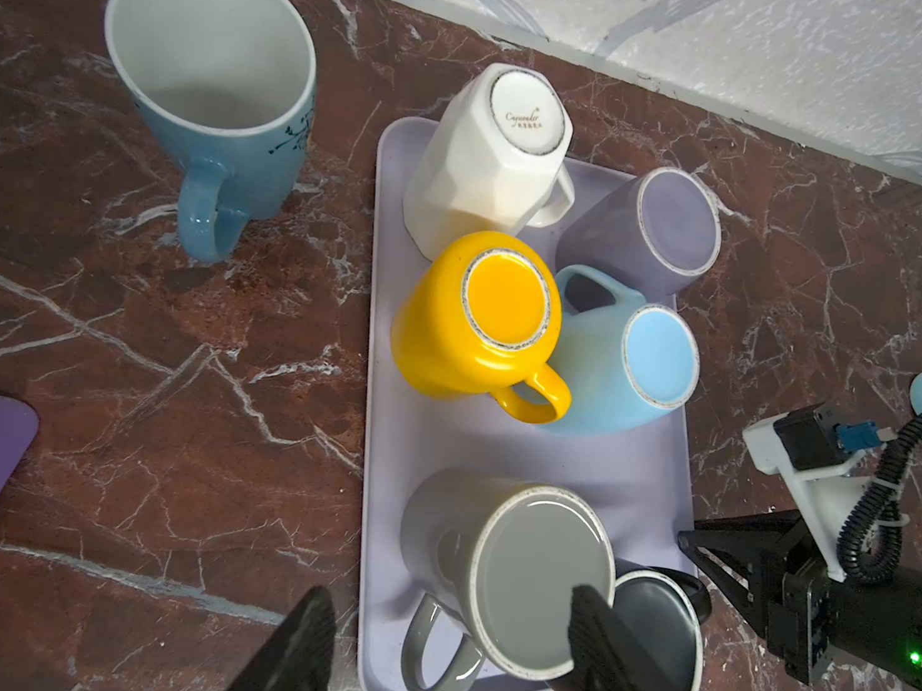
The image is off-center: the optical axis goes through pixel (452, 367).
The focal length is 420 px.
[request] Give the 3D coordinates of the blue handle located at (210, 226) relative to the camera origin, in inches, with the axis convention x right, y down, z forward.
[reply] -4.3, -2.4, 7.6
